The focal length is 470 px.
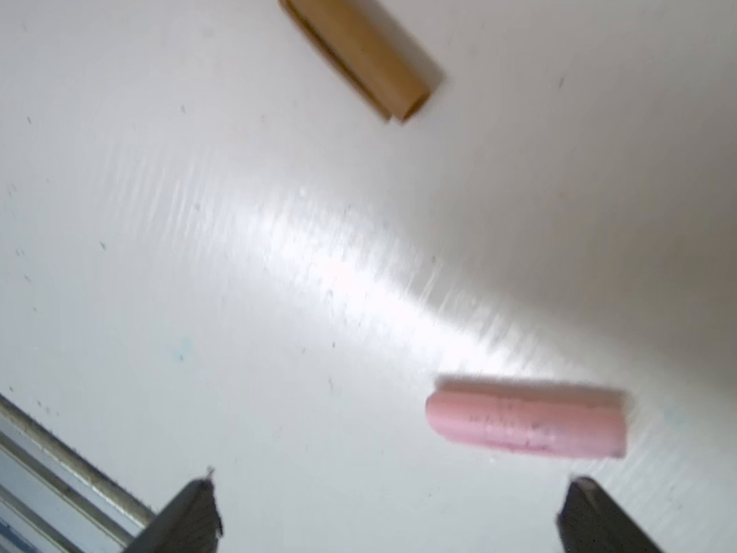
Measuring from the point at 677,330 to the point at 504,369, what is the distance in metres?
0.050

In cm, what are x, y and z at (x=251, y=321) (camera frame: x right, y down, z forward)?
(-4.3, 1.5, 17.8)

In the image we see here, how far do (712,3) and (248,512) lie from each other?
22.3 cm

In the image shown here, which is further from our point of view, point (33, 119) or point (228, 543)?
point (228, 543)

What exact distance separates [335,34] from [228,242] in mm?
79

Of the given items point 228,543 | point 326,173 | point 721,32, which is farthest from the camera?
point 228,543

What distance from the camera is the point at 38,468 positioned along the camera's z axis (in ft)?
0.786

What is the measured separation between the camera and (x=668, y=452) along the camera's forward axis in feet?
0.461

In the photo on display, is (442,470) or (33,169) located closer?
(442,470)

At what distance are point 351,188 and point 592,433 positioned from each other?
4.06 inches

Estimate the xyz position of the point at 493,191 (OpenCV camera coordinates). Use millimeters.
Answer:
(38, -24, 138)

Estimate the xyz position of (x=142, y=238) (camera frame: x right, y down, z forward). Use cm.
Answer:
(-8.8, -1.4, 18.5)

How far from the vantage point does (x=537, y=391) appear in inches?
5.87

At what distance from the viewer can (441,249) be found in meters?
0.147

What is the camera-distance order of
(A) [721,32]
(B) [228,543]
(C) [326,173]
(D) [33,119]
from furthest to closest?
(B) [228,543]
(D) [33,119]
(C) [326,173]
(A) [721,32]

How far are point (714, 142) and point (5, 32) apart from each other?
248 mm

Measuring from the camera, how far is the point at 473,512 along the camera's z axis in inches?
6.57

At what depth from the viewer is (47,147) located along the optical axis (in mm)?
189

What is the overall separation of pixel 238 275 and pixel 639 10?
0.479ft

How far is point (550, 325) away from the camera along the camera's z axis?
5.61 inches

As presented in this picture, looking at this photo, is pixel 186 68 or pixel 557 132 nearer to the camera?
pixel 557 132

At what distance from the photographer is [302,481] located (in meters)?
0.188

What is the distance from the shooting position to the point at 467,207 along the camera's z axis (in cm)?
14.2
